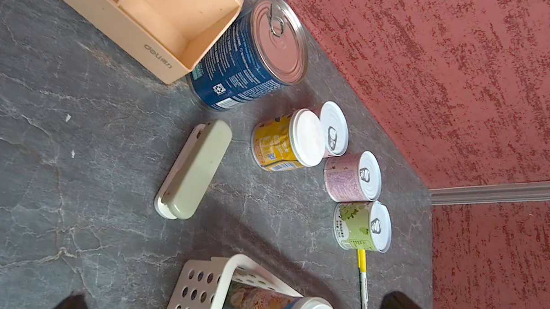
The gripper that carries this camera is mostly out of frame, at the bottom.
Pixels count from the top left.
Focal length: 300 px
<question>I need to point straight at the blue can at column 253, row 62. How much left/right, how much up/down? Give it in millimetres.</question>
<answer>18 millimeters right / 18 millimeters up</answer>
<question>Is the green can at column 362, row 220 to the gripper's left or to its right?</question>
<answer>right</answer>
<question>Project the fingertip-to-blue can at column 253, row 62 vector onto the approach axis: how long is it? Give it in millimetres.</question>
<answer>218 millimeters</answer>
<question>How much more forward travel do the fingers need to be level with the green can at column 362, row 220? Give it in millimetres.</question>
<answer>306 millimeters</answer>
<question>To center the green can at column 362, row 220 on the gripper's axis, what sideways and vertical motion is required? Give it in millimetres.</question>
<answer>200 millimeters right / 237 millimeters down</answer>
